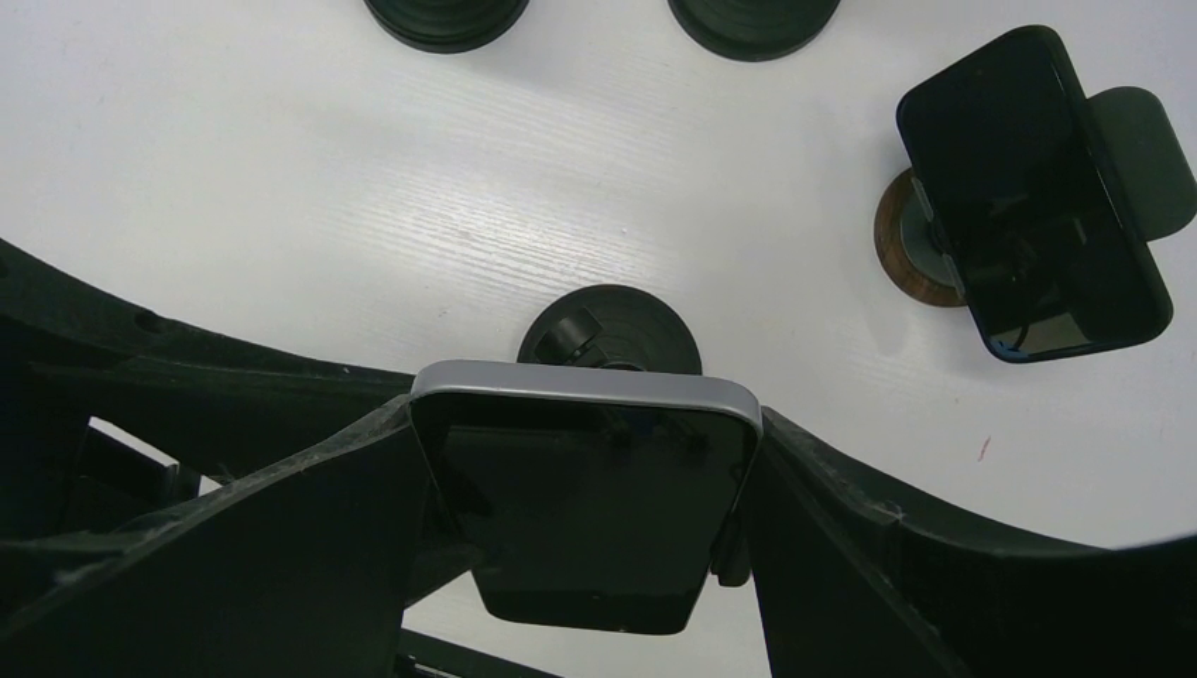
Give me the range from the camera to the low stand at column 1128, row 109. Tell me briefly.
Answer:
It's roughly 0.253 metres from the lens.
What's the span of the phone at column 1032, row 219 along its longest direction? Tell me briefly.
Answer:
Somewhere around 0.150 metres.
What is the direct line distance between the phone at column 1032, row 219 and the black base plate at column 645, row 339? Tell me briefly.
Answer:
Best guess: 0.201 metres.
